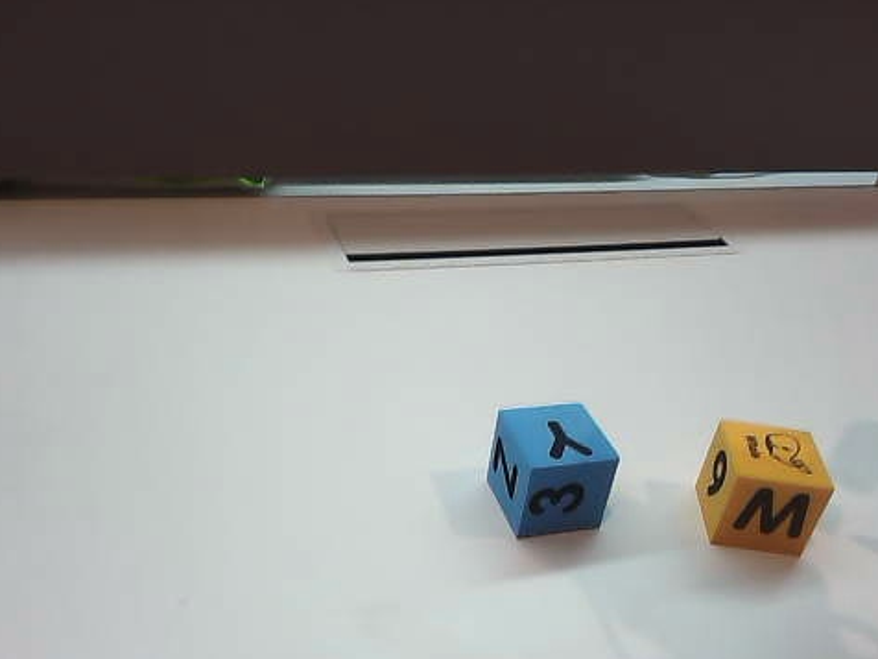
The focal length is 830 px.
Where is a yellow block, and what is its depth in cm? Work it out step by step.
Position in the image: (764, 486)
Edge pixels: (697, 478), (828, 496)
Size in the image = sqrt((828 - 697)^2 + (496 - 478)^2) = 132 px
Physical size: about 7.1 cm
Depth = focal length * physical size / size in the image = 830 * 7.1 / 132 = 44.6 cm
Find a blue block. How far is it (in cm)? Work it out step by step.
Position in the image: (554, 462)
Edge pixels: (548, 407), (557, 530)
Size in the image = sqrt((557 - 548)^2 + (530 - 407)^2) = 123 px
Physical size: about 6.6 cm
Depth = focal length * physical size / size in the image = 830 * 6.6 / 123 = 44.5 cm
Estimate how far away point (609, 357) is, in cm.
60.9
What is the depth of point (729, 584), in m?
0.435
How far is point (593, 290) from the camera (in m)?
0.690
